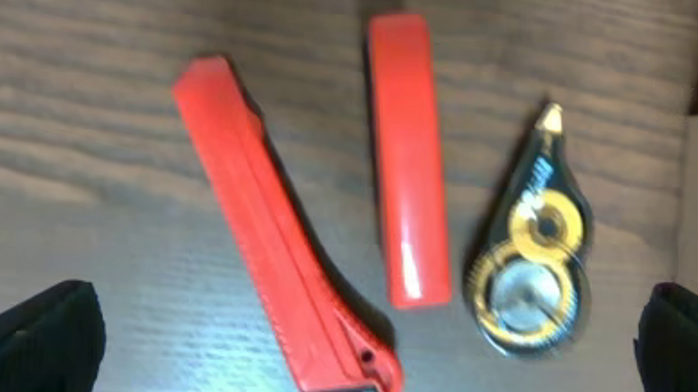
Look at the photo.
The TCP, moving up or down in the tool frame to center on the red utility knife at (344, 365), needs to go 11 centimeters down.
